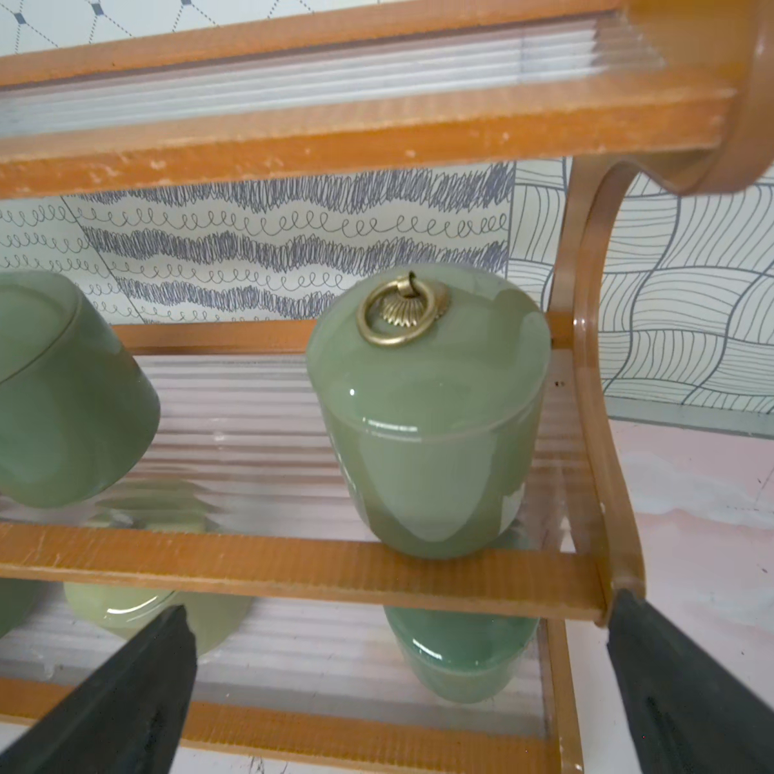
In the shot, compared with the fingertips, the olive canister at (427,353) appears higher.
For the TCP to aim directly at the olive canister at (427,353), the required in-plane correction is 0.3in to the right and 1.7in up.
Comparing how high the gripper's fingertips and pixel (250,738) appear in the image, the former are higher.
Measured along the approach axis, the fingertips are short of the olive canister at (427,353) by 1.7in.
